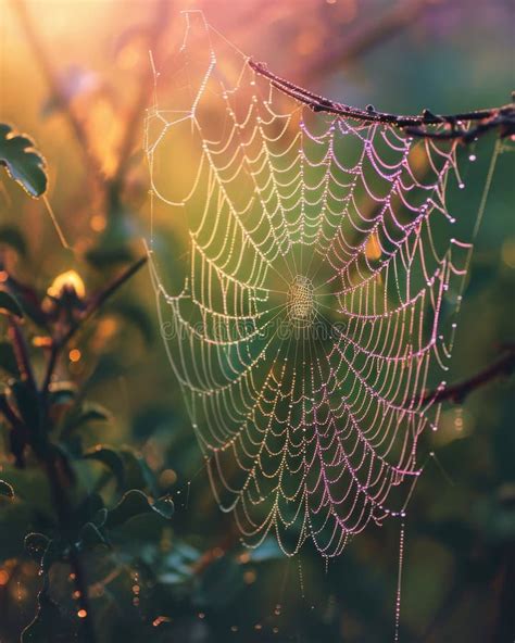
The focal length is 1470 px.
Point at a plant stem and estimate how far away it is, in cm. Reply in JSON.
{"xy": [73, 551], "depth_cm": 76.8}
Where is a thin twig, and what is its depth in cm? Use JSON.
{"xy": [85, 317], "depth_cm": 81.1}
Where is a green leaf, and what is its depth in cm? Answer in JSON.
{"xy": [138, 507], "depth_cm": 74.3}
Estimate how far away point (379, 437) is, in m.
1.054
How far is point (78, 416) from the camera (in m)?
0.809
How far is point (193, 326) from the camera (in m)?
0.983
